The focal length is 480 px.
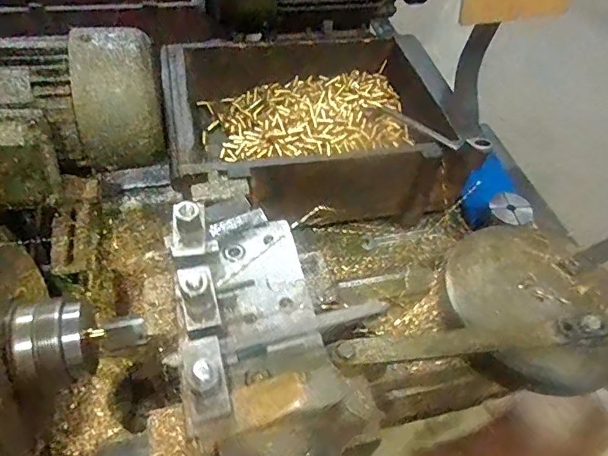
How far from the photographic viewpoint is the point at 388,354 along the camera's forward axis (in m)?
0.432

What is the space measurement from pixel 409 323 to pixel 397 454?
0.132 meters

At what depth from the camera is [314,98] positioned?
802 mm

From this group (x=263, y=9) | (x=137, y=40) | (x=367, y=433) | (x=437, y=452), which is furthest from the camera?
(x=263, y=9)

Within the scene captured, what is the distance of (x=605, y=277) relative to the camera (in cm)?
51.2

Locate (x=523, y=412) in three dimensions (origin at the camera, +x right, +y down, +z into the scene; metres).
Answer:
(0.231, 0.195, 0.509)

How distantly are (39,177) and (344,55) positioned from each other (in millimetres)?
548

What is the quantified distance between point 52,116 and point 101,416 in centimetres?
31.9

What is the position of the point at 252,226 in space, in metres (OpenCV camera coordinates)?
(-0.049, -0.001, 0.459)

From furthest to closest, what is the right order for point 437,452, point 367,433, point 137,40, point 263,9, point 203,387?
point 263,9
point 137,40
point 437,452
point 367,433
point 203,387

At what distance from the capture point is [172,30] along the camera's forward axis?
78.4 cm

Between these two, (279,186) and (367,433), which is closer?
(367,433)

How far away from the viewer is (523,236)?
1.816 feet

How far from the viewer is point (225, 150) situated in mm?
761

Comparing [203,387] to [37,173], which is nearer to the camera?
[203,387]

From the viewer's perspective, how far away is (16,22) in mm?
734

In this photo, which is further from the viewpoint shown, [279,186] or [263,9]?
[263,9]

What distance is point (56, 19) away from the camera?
76.0 cm

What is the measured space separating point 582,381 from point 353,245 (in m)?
0.352

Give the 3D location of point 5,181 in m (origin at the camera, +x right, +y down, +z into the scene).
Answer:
(-0.318, -0.050, 0.514)

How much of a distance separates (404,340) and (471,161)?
34.9 cm

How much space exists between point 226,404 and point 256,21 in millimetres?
665

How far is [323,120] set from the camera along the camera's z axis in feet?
2.463
